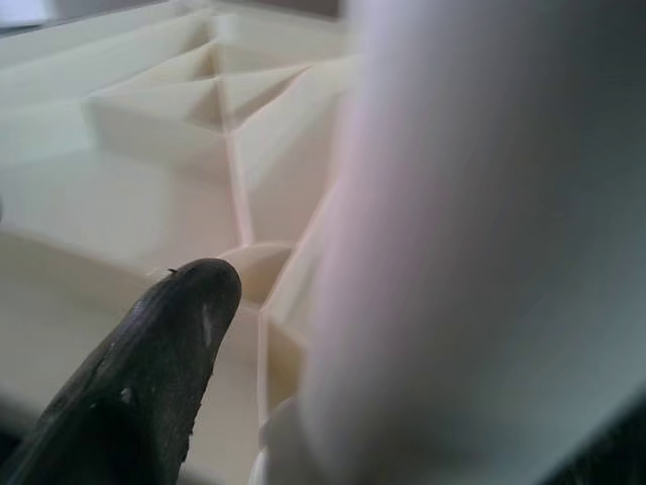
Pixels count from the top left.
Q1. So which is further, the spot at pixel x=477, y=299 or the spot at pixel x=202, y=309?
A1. the spot at pixel x=202, y=309

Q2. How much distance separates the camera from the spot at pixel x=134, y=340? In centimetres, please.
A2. ~6 centimeters

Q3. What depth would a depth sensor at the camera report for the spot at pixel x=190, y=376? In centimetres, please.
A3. ~7 centimeters

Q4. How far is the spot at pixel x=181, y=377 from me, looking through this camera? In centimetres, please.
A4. ~7 centimeters

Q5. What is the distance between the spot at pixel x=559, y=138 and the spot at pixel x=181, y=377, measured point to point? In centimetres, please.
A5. ~7 centimeters

